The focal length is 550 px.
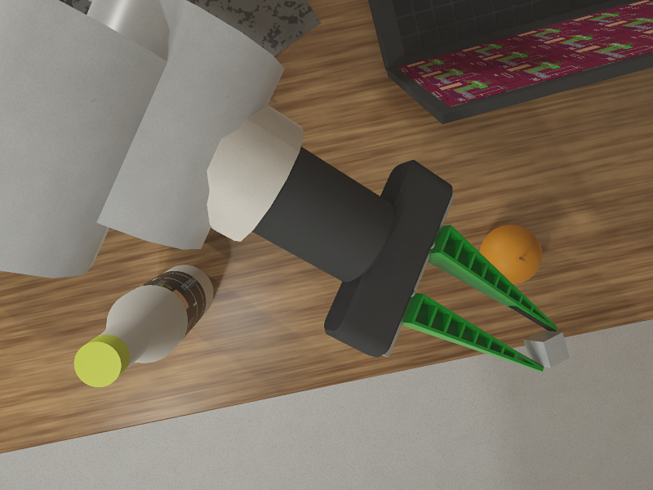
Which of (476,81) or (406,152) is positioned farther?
(406,152)

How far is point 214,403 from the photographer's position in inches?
23.49

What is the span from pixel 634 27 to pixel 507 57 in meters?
0.103

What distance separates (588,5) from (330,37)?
25.5 cm

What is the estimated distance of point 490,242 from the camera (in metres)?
0.541

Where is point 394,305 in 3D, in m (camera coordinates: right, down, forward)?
(0.041, 0.037, 0.336)

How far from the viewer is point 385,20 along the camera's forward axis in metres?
0.543

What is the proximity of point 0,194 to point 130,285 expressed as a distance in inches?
14.73

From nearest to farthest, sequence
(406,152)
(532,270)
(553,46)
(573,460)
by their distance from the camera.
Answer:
(553,46)
(532,270)
(406,152)
(573,460)

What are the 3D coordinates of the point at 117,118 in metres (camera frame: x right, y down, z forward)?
(-0.090, -0.054, 0.238)

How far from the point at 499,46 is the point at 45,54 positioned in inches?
16.35

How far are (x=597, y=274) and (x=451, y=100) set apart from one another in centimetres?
30.2

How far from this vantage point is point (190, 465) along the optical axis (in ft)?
4.054

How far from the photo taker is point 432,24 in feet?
1.781

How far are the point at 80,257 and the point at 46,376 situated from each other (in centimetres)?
40.3

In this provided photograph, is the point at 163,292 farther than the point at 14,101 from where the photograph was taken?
Yes

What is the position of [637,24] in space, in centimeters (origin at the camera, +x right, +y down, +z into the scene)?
(25.9, -18.3, 46.0)

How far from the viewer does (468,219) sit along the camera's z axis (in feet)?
1.895

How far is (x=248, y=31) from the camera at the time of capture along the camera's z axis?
0.553m

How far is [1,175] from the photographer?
21.9cm

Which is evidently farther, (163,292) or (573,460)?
(573,460)

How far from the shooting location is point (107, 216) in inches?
10.15

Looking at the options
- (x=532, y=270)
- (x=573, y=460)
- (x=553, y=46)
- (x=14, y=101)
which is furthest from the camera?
(x=573, y=460)
